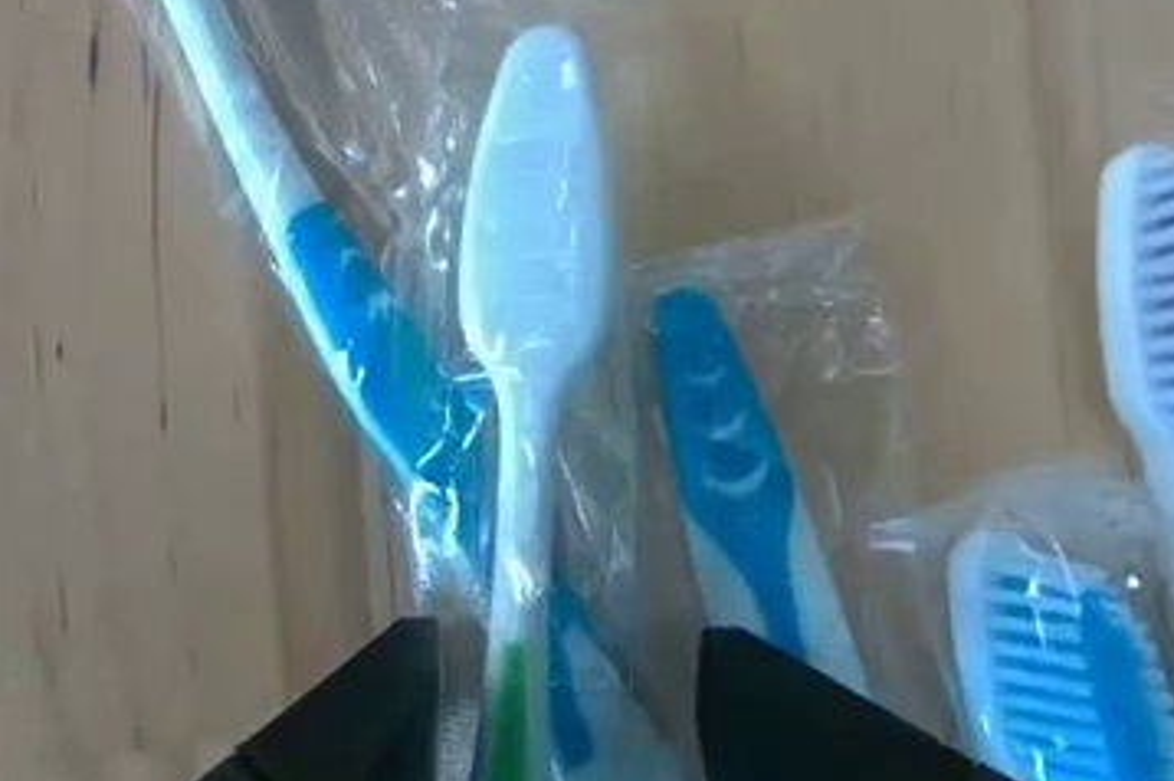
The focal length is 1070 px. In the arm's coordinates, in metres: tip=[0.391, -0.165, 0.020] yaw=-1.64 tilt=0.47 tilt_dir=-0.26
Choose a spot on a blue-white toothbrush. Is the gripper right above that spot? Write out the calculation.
Blue-white toothbrush: pixel (762, 566)
Going straight down, the gripper lands at: (570, 690)
Error right in the picture: about 0.019 m
Error up in the picture: about 0.012 m
Picture right, in the arm's axes = (cos(yaw), sin(yaw)) = (cos(-1.64), sin(-1.64)) = (-0.069, -0.998)
Picture up, in the arm's axes = (-sin(yaw), cos(yaw)) = (0.998, -0.069)
Move = error right * picture right + error up * picture up = 0.019 * (-0.069, -0.998) + 0.012 * (0.998, -0.069) = (0.011, -0.020) m
Target = tip + move = (0.391, -0.165) + (0.011, -0.020) = (0.402, -0.185) m
Distance to move = sqrt(0.011^2 + (-0.020)^2) = 0.023 m
Lined up (within 0.02 m)? 0.023 >= 0.02, so no
